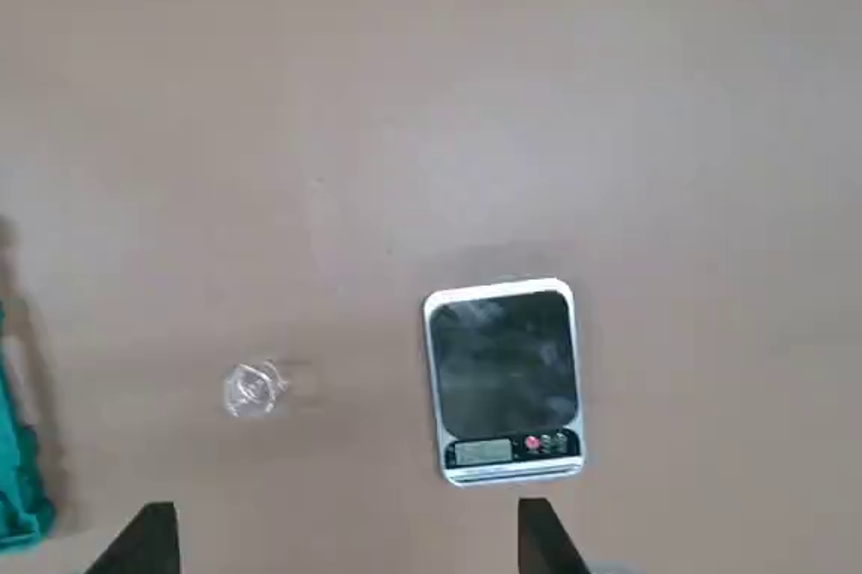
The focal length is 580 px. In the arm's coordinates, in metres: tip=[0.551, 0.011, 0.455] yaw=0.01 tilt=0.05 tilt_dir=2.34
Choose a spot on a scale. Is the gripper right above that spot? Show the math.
Scale: at (500, 341)
Where the gripper would land: (392, 317)
Offset right in the picture ≈ 0.108 m
Offset up in the picture ≈ -0.023 m
Picture right, in the arm's axes = (cos(yaw), sin(yaw)) = (cos(0.01), sin(0.01)) = (1.000, 0.010)
Picture up, in the arm's axes = (-sin(yaw), cos(yaw)) = (-0.010, 1.000)
Move = offset right × picture right + offset up × picture up = 0.108 × (1.000, 0.010) + (-0.023) × (-0.010, 1.000) = (0.108, -0.022) m
New position = tip + move = (0.551, 0.011) + (0.108, -0.022) = (0.659, -0.011) m
Length of the move = √(0.108² + (-0.022)²) = 0.110 m
Lined up (within 0.02 m)? 0.110 ≥ 0.02, so no
